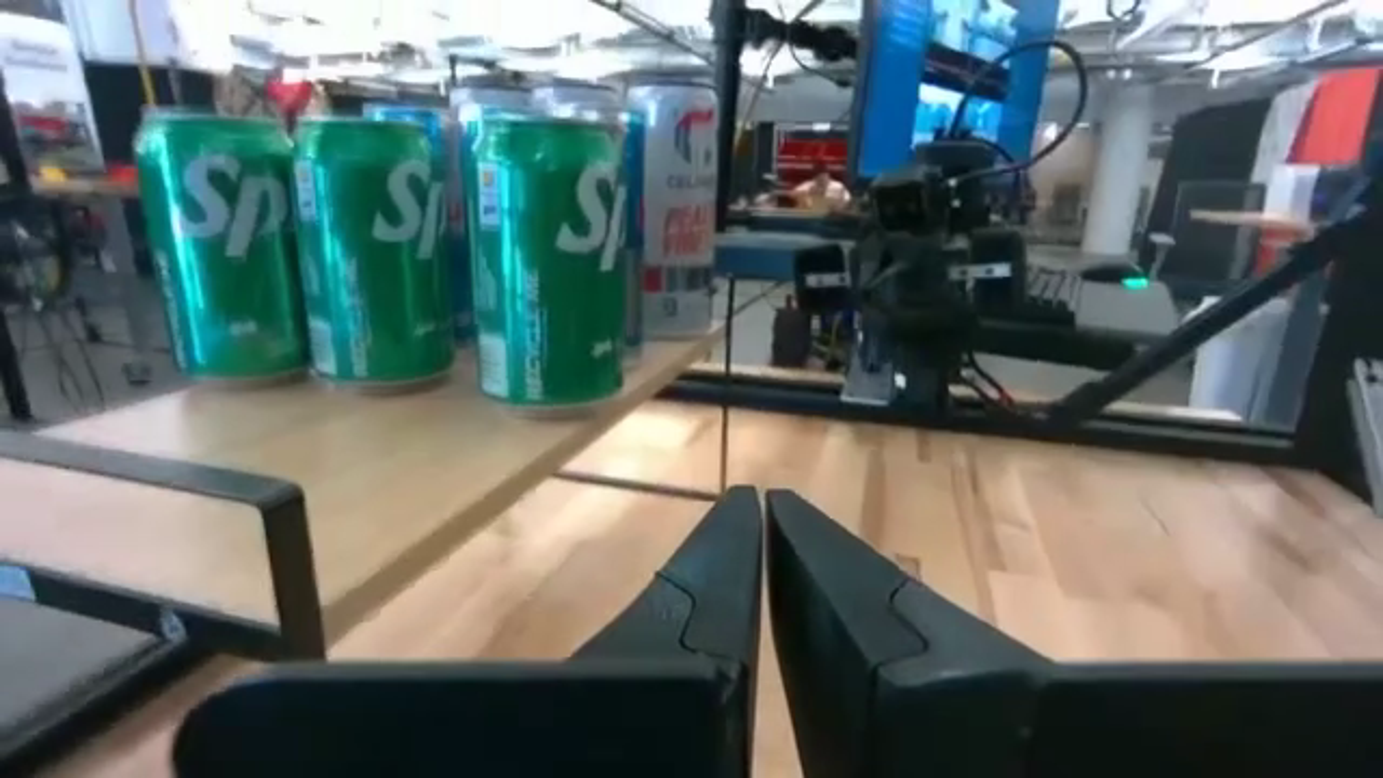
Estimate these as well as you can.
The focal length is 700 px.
The actual length of the can at [212, 161] is close to 11.6 centimetres.
The actual length of the green canned beverage at [545, 208] is close to 11.5 centimetres.
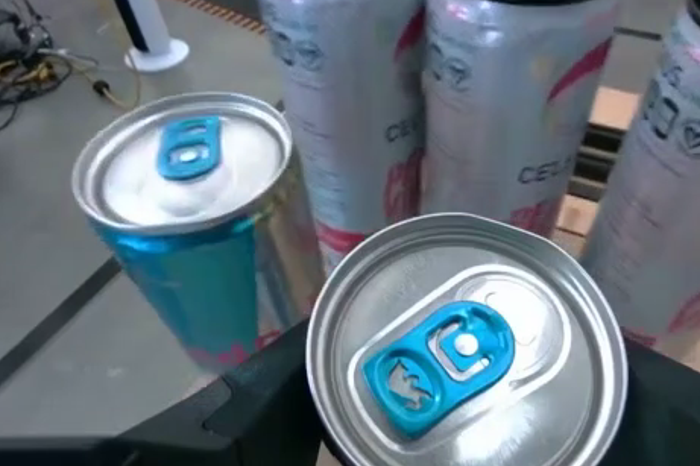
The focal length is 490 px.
The actual length of the blue pull-tab at [419, 390] is close to 2.4 centimetres.
